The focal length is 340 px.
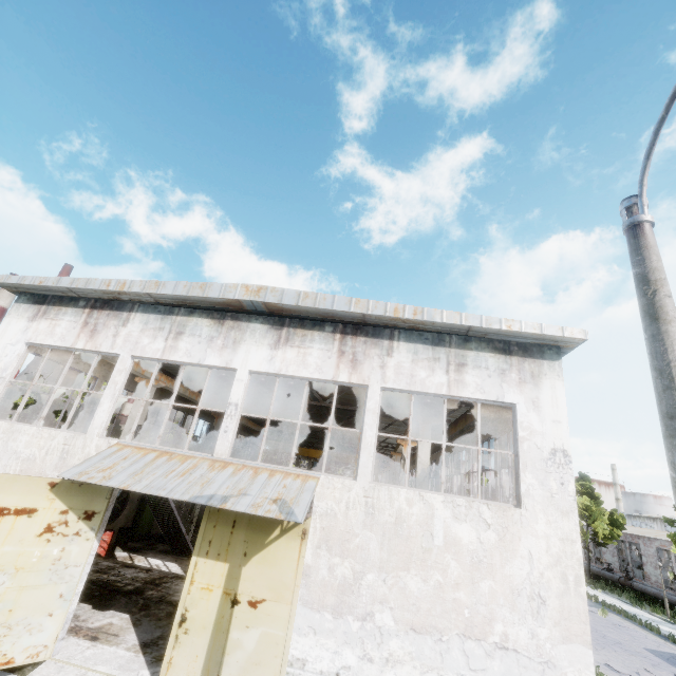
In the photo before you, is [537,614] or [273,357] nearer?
[537,614]

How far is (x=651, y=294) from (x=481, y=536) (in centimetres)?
700

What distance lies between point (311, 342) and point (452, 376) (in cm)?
437

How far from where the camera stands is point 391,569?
8078mm

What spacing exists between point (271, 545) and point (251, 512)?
182 cm

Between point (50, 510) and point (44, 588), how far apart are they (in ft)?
5.77

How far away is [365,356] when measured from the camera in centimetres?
1030

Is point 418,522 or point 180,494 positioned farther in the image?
point 418,522

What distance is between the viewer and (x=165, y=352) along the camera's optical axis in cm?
1100

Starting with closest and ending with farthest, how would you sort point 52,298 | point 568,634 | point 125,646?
point 568,634 < point 125,646 < point 52,298

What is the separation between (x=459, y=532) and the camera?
8250mm

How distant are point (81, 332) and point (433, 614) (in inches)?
525

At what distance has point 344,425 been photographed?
103 ft

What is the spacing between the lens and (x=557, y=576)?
7.74 m

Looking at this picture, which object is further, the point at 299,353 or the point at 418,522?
the point at 299,353

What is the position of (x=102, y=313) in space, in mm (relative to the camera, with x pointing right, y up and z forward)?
(-8241, 870, 11852)

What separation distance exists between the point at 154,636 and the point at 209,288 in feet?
34.0

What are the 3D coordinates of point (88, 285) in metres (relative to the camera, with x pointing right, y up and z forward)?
(-8.57, 1.79, 11.60)

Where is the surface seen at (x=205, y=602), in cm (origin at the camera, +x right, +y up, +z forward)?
(-320, -638, 815)

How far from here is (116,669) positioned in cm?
808

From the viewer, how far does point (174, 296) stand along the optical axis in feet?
36.9

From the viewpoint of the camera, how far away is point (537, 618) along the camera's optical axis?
747cm

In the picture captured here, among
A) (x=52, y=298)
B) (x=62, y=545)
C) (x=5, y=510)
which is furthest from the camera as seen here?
(x=52, y=298)
